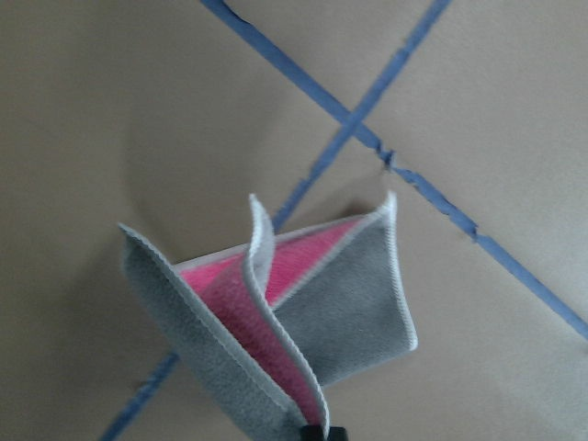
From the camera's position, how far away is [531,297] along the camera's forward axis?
13.48 inches

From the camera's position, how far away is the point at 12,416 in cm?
25.9

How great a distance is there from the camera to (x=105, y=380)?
267mm

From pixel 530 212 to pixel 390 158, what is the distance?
0.127 m

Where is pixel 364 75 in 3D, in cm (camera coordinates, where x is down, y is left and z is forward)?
(-9.5, -4.5, 27.6)

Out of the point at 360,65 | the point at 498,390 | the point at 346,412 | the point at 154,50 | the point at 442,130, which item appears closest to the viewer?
the point at 154,50

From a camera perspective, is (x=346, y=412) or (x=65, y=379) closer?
(x=65, y=379)

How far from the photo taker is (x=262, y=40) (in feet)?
0.842

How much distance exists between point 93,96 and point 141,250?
0.300 ft

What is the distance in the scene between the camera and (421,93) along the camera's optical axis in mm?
288

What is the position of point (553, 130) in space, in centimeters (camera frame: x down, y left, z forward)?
(-7.0, -19.4, 32.0)

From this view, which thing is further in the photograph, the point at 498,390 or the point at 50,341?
the point at 498,390

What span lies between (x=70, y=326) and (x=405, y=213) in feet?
0.749

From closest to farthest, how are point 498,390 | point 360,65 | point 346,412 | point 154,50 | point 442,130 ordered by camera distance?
point 154,50 → point 360,65 → point 442,130 → point 346,412 → point 498,390

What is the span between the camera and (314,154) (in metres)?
0.277

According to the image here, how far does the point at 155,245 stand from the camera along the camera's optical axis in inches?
10.22

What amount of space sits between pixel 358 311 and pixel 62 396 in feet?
0.643

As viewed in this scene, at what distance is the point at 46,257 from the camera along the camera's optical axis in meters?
0.246

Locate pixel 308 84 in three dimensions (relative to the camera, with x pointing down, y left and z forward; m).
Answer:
(-0.087, -0.009, 0.268)

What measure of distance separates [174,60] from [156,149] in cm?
5.2

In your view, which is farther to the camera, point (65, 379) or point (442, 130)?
point (442, 130)

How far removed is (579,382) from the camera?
372 mm

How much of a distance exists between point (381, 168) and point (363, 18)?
96 millimetres
